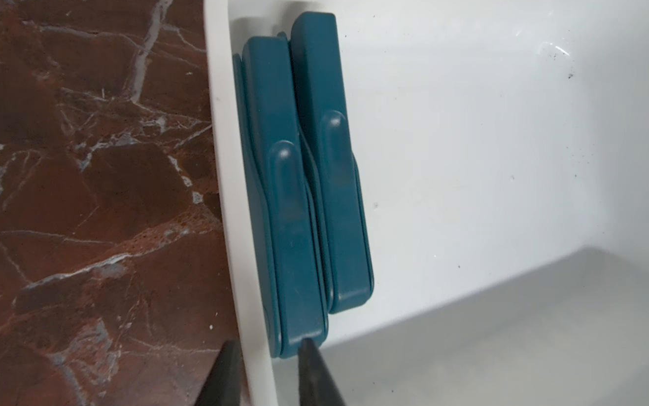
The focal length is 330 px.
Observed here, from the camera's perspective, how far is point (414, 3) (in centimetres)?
20.5

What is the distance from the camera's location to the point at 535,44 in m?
0.302

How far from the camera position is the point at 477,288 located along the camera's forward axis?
0.262 metres

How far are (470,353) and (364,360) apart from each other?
0.083 m

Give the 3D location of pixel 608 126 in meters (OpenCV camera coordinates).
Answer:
(0.234, -0.063, 0.318)

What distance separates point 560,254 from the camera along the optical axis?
311 millimetres

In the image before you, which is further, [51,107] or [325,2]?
[325,2]

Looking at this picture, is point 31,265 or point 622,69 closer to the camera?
point 31,265

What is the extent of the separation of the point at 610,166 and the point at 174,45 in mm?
360

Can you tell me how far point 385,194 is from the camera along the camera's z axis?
222 mm

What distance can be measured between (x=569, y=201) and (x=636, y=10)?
0.140 meters

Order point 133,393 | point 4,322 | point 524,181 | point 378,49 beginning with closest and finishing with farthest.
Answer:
1. point 4,322
2. point 133,393
3. point 378,49
4. point 524,181

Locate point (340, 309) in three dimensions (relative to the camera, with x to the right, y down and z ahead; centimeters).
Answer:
(0.6, 4.7, 17.0)

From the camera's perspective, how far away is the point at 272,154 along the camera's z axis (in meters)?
0.148

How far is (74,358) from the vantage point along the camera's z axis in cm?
13.6

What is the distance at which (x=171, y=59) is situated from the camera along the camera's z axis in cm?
15.7

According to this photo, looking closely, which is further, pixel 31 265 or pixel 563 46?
pixel 563 46

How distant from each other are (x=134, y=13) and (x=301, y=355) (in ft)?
0.546

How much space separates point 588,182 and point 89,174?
38.6 centimetres

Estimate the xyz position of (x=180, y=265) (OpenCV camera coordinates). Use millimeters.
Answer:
(-73, 29, 160)

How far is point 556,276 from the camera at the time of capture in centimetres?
30.7

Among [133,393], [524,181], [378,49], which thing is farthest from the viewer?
[524,181]

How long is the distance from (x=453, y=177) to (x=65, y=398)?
25.2 cm
